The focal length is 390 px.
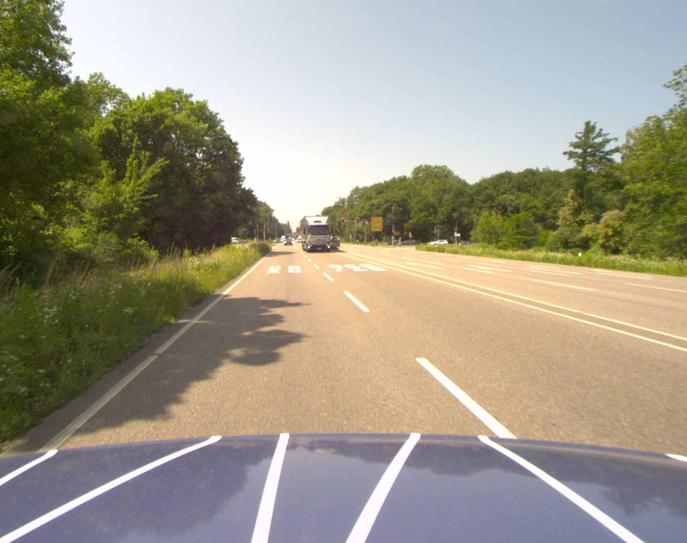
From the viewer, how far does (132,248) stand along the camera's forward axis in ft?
77.8

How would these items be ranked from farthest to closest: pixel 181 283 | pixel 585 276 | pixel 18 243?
pixel 585 276 > pixel 18 243 > pixel 181 283

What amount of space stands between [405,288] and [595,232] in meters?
60.5

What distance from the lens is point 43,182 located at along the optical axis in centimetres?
1276

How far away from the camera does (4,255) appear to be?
1658 centimetres

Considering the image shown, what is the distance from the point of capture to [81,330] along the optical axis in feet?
16.5

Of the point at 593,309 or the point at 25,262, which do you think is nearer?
the point at 593,309

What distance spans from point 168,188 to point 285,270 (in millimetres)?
16739

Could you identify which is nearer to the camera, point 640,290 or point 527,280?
point 640,290

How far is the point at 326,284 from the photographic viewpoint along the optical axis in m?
13.7

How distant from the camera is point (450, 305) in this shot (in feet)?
32.0

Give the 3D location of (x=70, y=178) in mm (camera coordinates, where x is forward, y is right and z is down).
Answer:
(12225, -9792, -3269)

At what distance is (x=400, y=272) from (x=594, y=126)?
222ft

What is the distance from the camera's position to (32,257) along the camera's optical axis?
574 inches

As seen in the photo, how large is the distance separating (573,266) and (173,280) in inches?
1159

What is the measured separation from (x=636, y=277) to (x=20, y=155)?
28.2m

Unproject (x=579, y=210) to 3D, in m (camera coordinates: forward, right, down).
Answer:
(71.36, 38.50, -10.53)

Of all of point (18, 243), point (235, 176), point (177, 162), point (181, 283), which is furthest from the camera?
point (235, 176)

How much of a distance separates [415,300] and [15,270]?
16.2 meters

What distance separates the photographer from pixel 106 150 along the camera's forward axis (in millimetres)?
25459

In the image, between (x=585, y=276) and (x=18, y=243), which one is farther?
(x=585, y=276)

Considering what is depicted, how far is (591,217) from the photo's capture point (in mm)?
69146

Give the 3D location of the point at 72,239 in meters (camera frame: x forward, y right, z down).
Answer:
(18.73, -14.66, -1.63)
